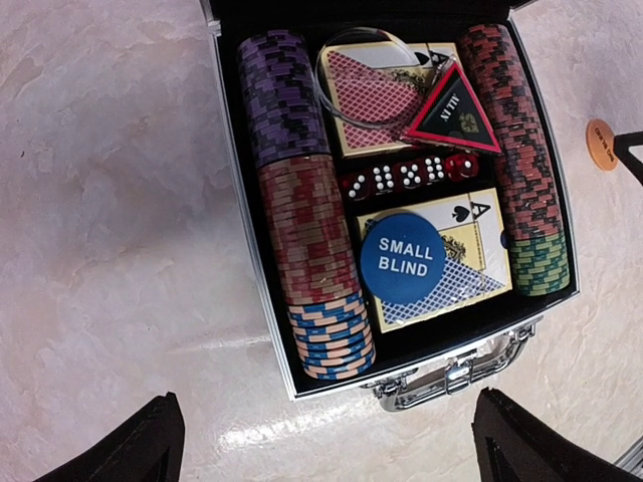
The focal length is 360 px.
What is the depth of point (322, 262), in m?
0.162
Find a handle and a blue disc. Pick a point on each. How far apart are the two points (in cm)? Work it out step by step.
Handle: pixel (460, 377), depth ~ 21.0 cm
Blue disc: pixel (403, 256), depth ~ 18.3 cm
Gap in the image plane ~ 9.5 cm
Depth gap = 21.0 - 18.3 = 2.7 cm
Straight-line distance = sqrt(gap in the image plane**2 + depth gap**2) = sqrt(9.5**2 + 2.7**2) = 9.9 cm
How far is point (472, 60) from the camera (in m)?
0.190
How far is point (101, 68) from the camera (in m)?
0.185
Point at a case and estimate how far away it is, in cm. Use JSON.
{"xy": [472, 341], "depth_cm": 18.5}
